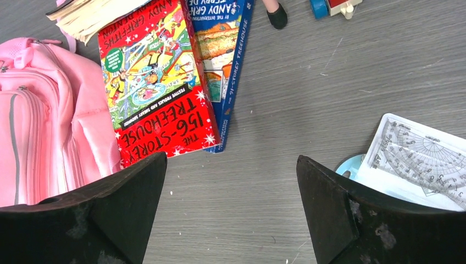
The blue book at (220, 55) is positioned to the gripper's left.
The approach depth from the fingertips to the blue book at (220, 55) is about 7 in.
